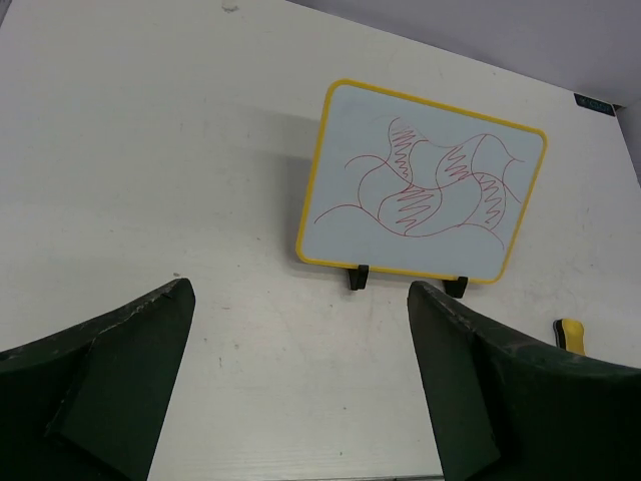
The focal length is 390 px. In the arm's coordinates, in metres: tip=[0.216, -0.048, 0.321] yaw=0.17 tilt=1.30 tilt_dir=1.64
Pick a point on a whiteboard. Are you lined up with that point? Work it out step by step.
Whiteboard: at (419, 189)
Going straight down, the gripper lands at: (213, 366)
Gap right in the image ≈ 0.213 m
Gap up in the image ≈ 0.202 m
Image right, in the arm's axes = (cos(yaw), sin(yaw)) = (cos(0.17), sin(0.17)) = (0.986, 0.169)
Image up, in the arm's axes = (-sin(yaw), cos(yaw)) = (-0.169, 0.986)
Move = gap right × image right + gap up × image up = 0.213 × (0.986, 0.169) + 0.202 × (-0.169, 0.986) = (0.176, 0.235) m
Target = tip + move = (0.216, -0.048) + (0.176, 0.235) = (0.392, 0.187) m
Length of the move = √(0.176² + 0.235²) = 0.294 m
Lined up (within 0.02 m)? 0.294 ≥ 0.02, so no
